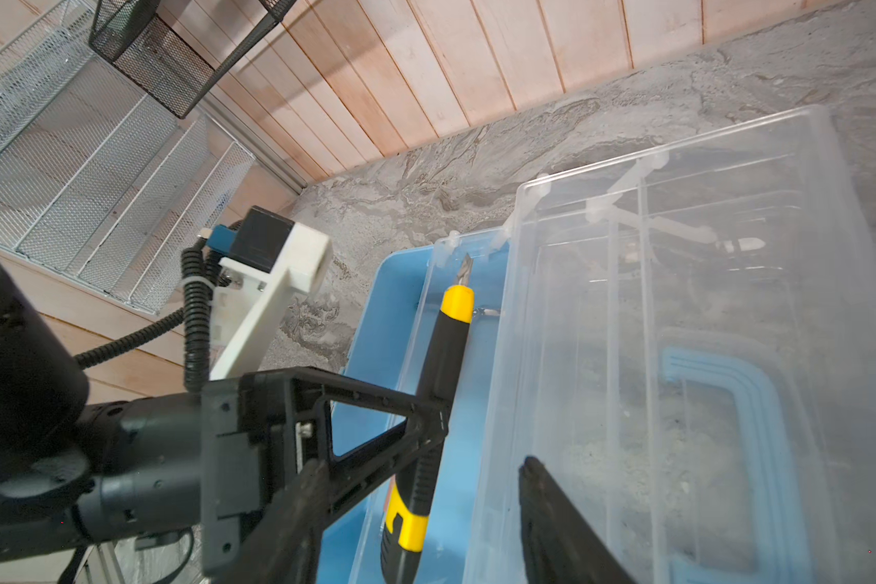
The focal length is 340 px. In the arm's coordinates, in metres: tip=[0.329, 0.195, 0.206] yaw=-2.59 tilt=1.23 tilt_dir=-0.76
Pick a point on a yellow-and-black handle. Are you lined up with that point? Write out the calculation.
Yellow-and-black handle: at (414, 485)
Where the gripper would land, going straight down: (591, 533)
Offset right in the image ≈ -0.047 m
Offset up in the image ≈ 0.013 m
Image right, in the arm's axes = (cos(yaw), sin(yaw)) = (cos(-2.59), sin(-2.59)) = (-0.852, -0.524)
Image up, in the arm's axes = (-sin(yaw), cos(yaw)) = (0.524, -0.852)
Move = offset right · image right + offset up · image up = -0.047 · (-0.852, -0.524) + 0.013 · (0.524, -0.852) = (0.047, 0.014) m
New position = tip + move = (0.329, 0.195) + (0.047, 0.014) = (0.376, 0.209) m
Distance to move = √(0.047² + 0.014²) = 0.049 m
Lined up (within 0.02 m)? 0.049 ≥ 0.02, so no
